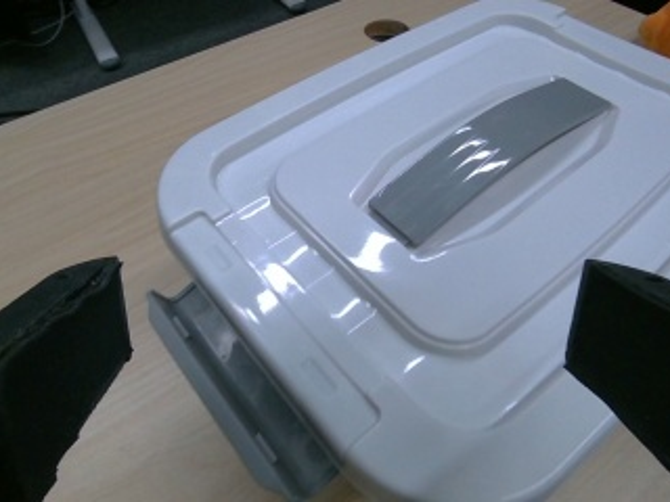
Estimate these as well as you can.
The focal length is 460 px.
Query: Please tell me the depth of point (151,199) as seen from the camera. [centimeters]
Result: 33.8
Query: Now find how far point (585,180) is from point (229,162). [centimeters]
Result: 13.9
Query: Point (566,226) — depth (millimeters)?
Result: 165
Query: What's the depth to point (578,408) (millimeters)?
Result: 131
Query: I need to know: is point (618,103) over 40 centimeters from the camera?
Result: Nope.
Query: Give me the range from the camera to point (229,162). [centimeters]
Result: 18.4
